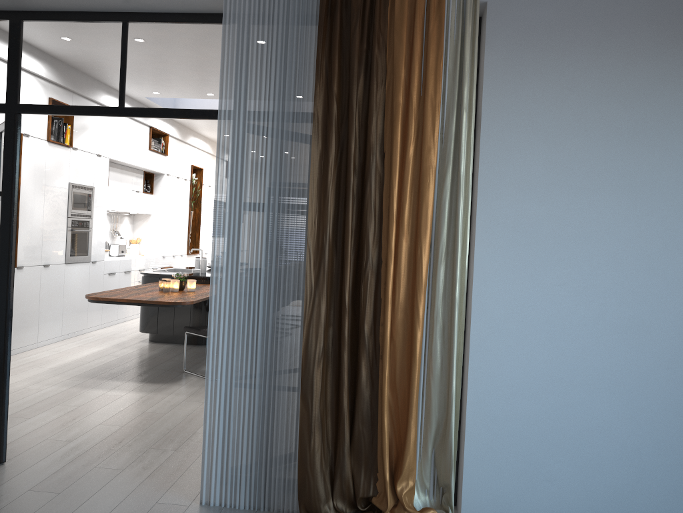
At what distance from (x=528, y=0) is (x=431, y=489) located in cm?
254

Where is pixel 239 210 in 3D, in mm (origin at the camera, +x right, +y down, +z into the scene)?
(-543, -164, 3138)

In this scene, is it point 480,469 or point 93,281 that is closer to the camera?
point 480,469

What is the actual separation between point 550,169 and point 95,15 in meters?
2.72

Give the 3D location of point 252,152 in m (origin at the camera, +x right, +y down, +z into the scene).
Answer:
(-0.47, -0.47, 3.14)

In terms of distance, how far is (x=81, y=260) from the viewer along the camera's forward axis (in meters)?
7.67

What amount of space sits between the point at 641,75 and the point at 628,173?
0.50 metres

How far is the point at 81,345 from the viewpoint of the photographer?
7122 millimetres

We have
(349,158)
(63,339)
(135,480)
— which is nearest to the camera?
(349,158)

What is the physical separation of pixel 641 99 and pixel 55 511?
361cm

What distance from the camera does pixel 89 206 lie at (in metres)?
7.80

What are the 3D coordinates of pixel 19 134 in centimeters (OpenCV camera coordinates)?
(-192, -63, 352)

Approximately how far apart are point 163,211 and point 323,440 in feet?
26.5

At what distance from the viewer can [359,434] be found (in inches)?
117

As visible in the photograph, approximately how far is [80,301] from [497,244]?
6.33 metres

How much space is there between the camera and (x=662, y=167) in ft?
9.72

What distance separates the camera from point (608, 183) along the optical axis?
2.99m

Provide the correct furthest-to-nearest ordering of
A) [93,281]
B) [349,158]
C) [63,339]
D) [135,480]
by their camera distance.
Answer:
[93,281] → [63,339] → [135,480] → [349,158]

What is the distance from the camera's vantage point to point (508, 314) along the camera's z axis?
120 inches

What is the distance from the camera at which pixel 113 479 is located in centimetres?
339

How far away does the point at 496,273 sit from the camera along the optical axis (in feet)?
9.98

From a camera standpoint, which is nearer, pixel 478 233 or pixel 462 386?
pixel 478 233

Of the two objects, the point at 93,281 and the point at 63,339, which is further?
the point at 93,281
